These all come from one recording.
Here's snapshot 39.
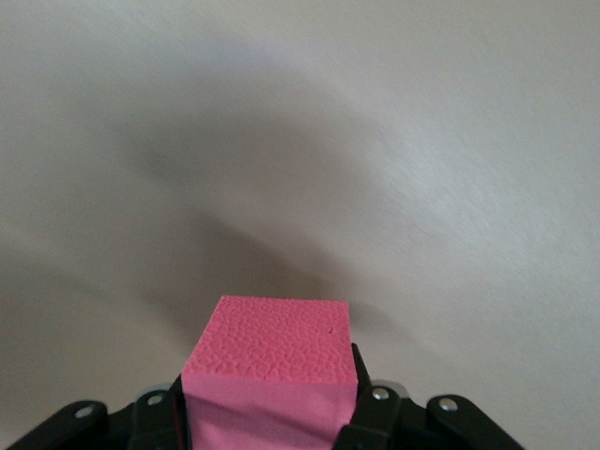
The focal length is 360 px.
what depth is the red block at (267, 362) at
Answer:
5 in.
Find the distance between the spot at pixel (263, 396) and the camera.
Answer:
5 in.
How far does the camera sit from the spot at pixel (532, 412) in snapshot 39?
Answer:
8 in.
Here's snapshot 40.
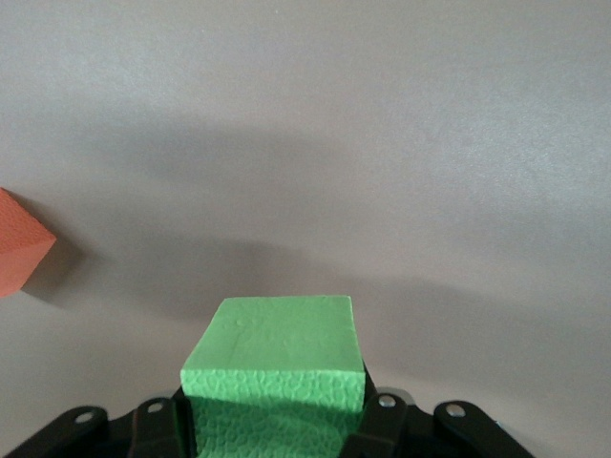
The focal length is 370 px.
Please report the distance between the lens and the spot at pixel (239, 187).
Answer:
10 in.
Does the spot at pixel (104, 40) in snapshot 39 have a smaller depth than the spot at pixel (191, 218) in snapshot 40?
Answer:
Yep.
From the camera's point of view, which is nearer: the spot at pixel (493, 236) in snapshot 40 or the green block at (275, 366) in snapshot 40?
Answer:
The green block at (275, 366) in snapshot 40.
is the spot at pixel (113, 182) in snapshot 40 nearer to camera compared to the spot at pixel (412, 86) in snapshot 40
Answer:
Nope.
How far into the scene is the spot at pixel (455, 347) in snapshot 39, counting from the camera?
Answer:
8 in.
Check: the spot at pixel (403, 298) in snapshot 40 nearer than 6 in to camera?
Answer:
Nope.
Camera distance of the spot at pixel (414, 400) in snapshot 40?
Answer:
11 in.
